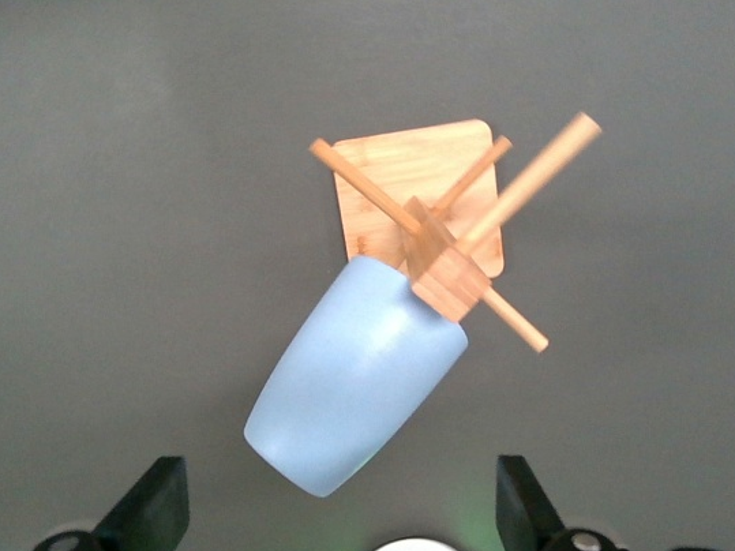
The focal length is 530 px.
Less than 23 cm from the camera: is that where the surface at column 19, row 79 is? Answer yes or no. no
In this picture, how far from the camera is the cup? About 23.9 cm.
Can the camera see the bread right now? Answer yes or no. no
